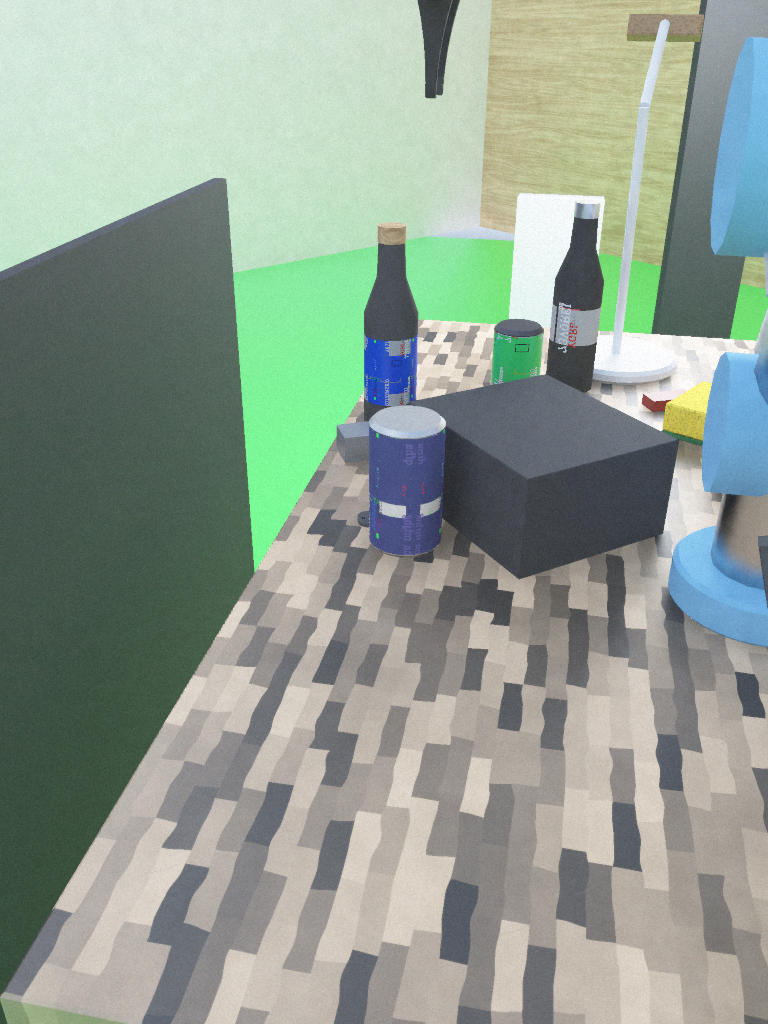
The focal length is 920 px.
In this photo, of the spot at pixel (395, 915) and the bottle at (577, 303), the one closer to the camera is the spot at pixel (395, 915).
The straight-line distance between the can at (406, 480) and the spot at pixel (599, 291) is 0.49 m.
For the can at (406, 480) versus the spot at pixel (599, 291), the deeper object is the spot at pixel (599, 291).
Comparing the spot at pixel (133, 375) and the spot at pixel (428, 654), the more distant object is the spot at pixel (133, 375).
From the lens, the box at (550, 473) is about 0.75 m away.
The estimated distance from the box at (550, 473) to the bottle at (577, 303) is 0.44 m.
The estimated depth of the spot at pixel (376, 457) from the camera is 0.78 m.
